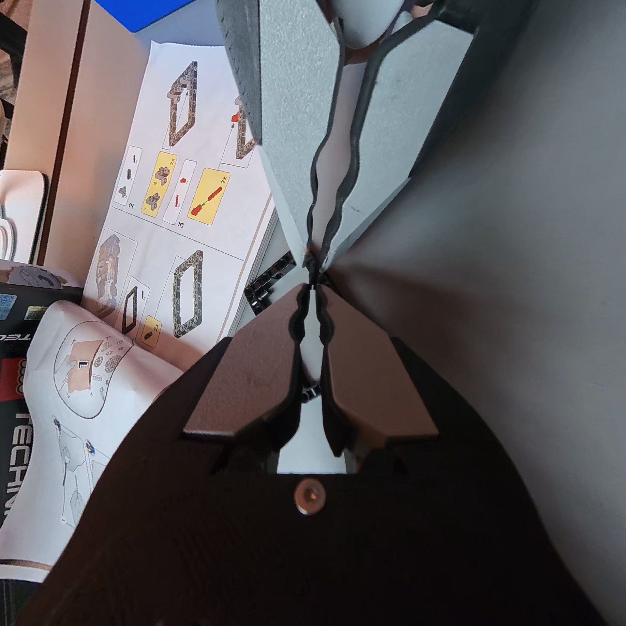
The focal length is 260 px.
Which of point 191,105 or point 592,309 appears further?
point 191,105

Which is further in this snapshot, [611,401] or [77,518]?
[77,518]

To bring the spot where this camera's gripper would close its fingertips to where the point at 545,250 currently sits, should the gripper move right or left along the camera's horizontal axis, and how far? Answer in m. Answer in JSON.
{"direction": "right", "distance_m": 0.109}

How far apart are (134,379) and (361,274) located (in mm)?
161

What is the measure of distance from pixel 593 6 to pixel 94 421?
1.221ft

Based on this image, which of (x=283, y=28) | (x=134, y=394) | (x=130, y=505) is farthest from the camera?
(x=134, y=394)

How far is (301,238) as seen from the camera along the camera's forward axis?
126 mm

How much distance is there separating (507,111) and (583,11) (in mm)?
49

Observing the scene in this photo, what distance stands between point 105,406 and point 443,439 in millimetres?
215

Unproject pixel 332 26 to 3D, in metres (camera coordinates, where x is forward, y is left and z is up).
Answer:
(0.078, -0.006, 0.084)

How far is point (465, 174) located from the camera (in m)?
0.14

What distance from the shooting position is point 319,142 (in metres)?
0.10

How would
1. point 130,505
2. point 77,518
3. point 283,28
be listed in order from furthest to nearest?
point 77,518 → point 283,28 → point 130,505

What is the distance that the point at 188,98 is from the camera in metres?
0.23

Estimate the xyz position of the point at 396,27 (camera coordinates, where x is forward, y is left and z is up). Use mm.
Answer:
(91, -29, 98)

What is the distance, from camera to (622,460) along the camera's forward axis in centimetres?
10.8

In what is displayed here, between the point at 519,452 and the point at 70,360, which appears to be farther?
the point at 70,360

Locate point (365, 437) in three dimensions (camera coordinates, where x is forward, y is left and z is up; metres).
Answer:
(0.066, -0.013, -0.031)

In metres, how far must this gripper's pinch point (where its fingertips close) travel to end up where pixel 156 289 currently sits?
0.15

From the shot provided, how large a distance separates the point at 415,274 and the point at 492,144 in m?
0.07

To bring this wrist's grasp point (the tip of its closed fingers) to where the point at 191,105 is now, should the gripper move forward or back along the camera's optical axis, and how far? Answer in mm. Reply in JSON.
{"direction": "forward", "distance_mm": 71}

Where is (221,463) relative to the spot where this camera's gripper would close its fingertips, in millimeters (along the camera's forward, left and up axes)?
(-93, 20, -49)

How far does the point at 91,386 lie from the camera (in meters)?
0.19

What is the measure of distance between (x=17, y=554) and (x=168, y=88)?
1.453 feet

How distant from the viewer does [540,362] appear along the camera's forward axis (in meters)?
0.12

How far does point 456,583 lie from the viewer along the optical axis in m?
0.04

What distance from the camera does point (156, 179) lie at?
0.24 metres
